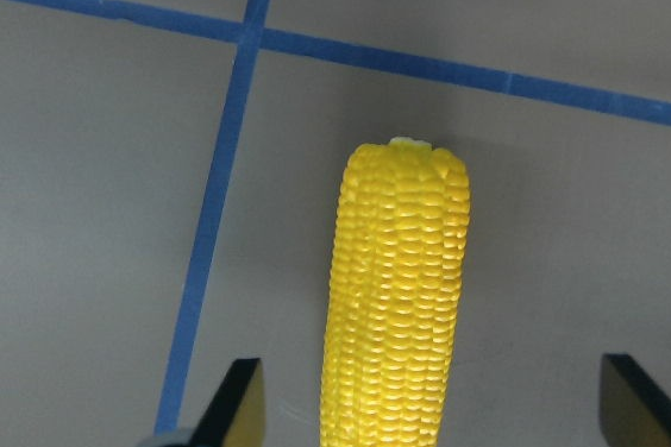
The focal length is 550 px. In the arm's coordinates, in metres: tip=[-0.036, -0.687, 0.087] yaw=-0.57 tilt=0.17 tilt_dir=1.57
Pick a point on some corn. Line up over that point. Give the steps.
Corn: at (406, 194)
Where the gripper would land: (428, 339)
Gap right in the picture ≈ -0.006 m
Gap up in the picture ≈ 0.051 m
Picture right, in the arm's axes = (cos(yaw), sin(yaw)) = (cos(-0.57), sin(-0.57)) = (0.842, -0.540)
Picture up, in the arm's axes = (-sin(yaw), cos(yaw)) = (0.540, 0.842)
Move = gap right × picture right + gap up × picture up = -0.006 × (0.842, -0.540) + 0.051 × (0.540, 0.842) = (0.022, 0.046) m
Goal = tip + move = (-0.036, -0.687) + (0.022, 0.046) = (-0.014, -0.641) m
Length of the move = √(0.022² + 0.046²) = 0.051 m
Lined up before moving (within 0.02 m)? 0.051 ≥ 0.02, so no
